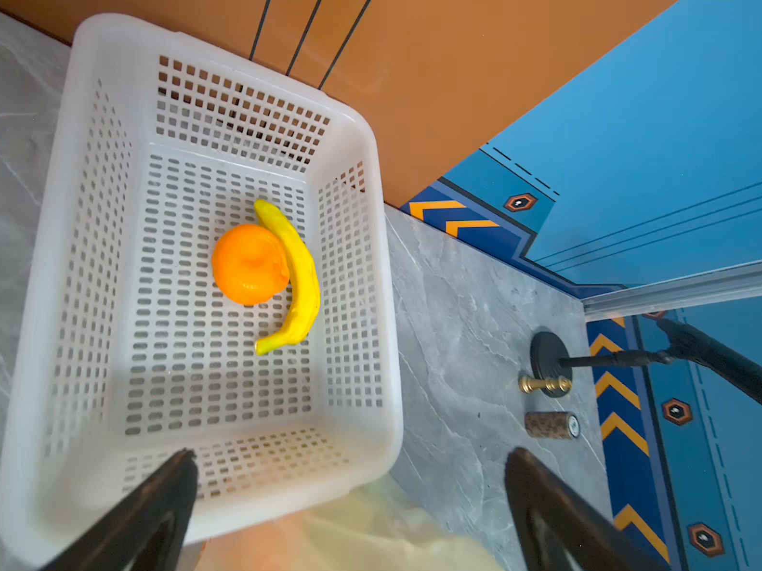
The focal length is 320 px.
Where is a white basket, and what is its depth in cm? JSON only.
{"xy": [189, 133], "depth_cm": 34.0}
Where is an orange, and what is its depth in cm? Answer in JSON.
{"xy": [250, 257], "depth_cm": 30.8}
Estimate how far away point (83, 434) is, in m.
0.227
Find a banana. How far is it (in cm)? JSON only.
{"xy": [308, 299], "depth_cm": 35.4}
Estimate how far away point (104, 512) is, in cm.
19.3
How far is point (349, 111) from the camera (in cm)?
36.2
